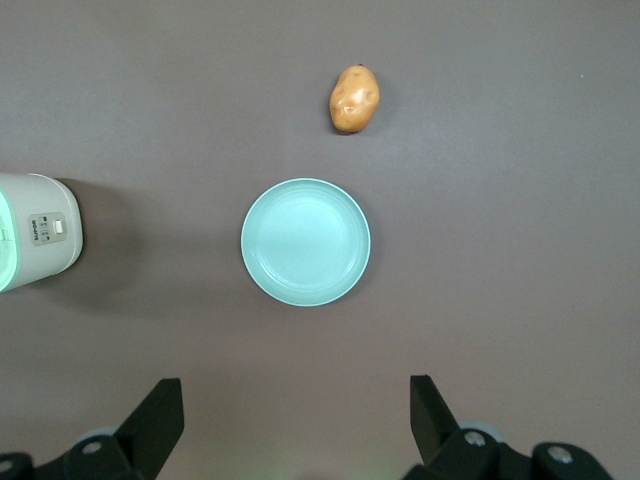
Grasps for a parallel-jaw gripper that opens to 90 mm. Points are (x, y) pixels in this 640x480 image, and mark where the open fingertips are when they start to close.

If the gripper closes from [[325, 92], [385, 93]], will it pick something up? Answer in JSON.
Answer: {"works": true}

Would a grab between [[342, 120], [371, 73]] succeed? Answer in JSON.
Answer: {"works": false, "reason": "finger_hits_object"}

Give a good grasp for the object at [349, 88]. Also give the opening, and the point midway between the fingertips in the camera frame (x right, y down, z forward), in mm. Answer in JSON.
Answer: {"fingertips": [[327, 87], [380, 116]], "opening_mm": 87, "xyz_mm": [43, -202, 559]}

